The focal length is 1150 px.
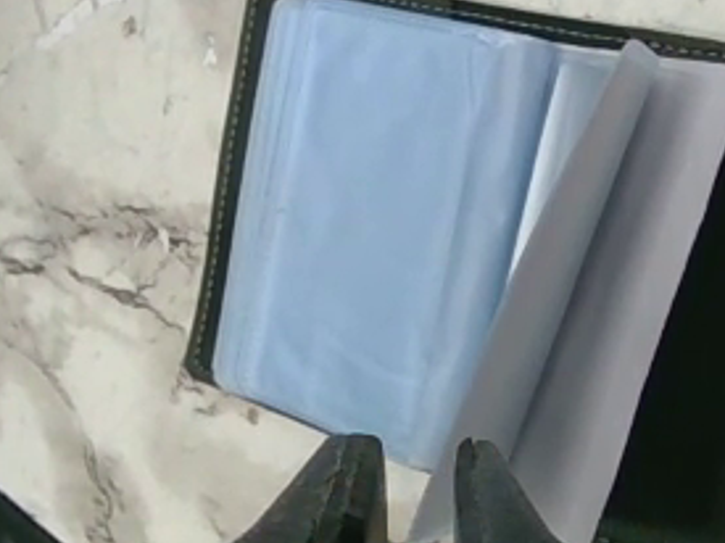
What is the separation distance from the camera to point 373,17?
253mm

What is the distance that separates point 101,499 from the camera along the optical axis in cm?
32.8

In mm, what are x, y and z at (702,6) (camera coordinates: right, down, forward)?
(67, -52, 221)

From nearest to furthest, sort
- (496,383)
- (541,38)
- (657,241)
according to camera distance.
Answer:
(657,241) → (496,383) → (541,38)

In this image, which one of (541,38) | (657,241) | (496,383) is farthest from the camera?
(541,38)

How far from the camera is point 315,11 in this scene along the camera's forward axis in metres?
0.26

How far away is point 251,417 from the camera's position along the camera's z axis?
0.29m

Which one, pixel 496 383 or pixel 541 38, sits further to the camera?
pixel 541 38

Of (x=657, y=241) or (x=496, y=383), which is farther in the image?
(x=496, y=383)

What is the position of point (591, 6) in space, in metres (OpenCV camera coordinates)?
(0.048, -0.055, 0.235)

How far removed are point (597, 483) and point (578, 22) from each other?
94 mm

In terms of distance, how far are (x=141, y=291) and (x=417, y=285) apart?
0.324 ft

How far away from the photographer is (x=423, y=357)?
0.813ft

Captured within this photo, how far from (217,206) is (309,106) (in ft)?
0.14

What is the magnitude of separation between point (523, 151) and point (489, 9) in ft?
0.11

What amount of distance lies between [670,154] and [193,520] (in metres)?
0.17

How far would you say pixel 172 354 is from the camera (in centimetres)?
30.9

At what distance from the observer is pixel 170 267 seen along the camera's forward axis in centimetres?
30.9

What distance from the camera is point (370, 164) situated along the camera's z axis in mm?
254

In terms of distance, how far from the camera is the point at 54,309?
1.107 ft

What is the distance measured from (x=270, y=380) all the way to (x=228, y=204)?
4.6cm

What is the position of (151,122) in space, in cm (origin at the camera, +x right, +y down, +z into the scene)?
(-5.5, -3.9, 31.2)
